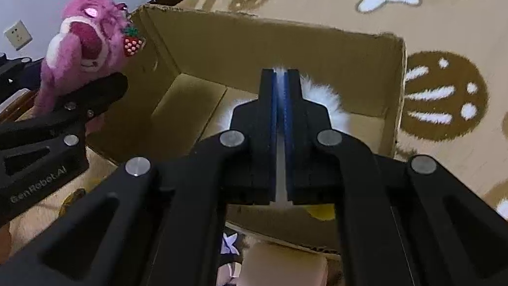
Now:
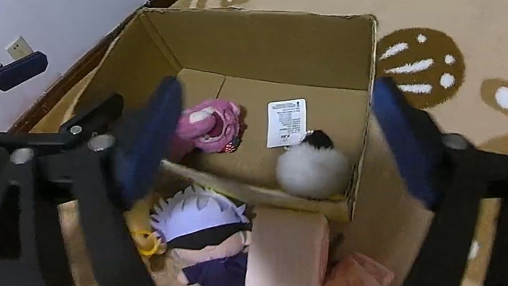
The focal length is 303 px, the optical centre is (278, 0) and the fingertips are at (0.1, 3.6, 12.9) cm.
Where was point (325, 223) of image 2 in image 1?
[325, 265]
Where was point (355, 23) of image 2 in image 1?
[382, 43]
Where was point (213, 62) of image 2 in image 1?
[215, 70]
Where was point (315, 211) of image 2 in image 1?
[315, 252]
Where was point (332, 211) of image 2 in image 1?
[334, 254]
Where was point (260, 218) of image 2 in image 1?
[251, 252]
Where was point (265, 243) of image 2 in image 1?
[255, 280]
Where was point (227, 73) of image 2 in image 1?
[229, 84]
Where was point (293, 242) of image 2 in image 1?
[287, 283]
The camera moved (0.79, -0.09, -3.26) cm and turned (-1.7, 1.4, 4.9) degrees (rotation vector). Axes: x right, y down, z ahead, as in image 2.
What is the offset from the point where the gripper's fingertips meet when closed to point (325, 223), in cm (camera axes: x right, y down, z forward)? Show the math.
Match in image 1: (325, 265)
Lens distortion: too large to triangulate
Depth ~ 17.1 cm
Right of the camera ~ 3.3 cm
Down from the camera ~ 15.8 cm
From the fingertips = (right, down, depth) - fingertips = (3.3, 15.8, 17.1) - (0.1, 3.6, 12.9) = (3.2, 12.2, 4.2) cm
Between the fingers? no
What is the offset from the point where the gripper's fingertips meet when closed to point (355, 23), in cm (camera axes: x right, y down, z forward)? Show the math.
Match in image 1: (382, 43)
Lens distortion: too large to triangulate
Depth ~ 23.8 cm
Right of the camera ~ 6.2 cm
Down from the camera ~ 1.8 cm
From the fingertips = (right, down, depth) - fingertips = (6.2, 1.8, 23.8) - (0.1, 3.6, 12.9) = (6.1, -1.8, 10.9) cm
Between the fingers? no
